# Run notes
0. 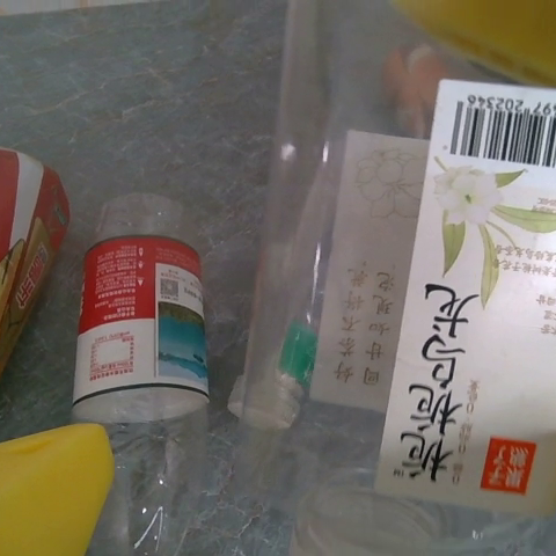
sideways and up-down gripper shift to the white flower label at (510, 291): Right by 1.3 inches, up by 1.3 inches.
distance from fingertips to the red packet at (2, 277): 8.8 inches.
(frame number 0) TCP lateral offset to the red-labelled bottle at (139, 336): Left by 3.9 inches.
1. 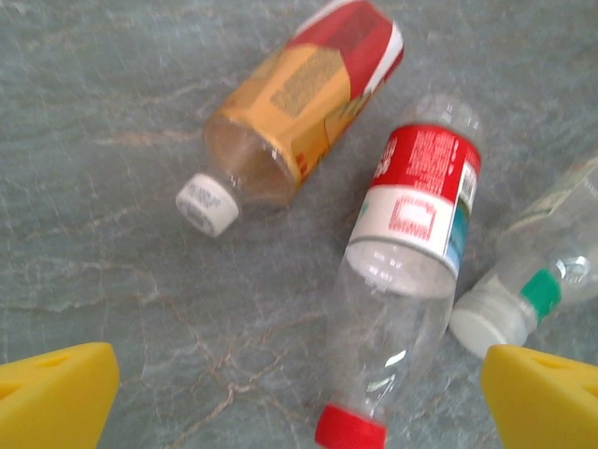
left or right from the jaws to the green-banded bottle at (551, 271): Right.
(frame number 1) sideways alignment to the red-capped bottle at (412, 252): Right by 2.3 inches.
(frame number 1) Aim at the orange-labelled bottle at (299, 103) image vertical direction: Up.
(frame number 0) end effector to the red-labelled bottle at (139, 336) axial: 4.8 inches.
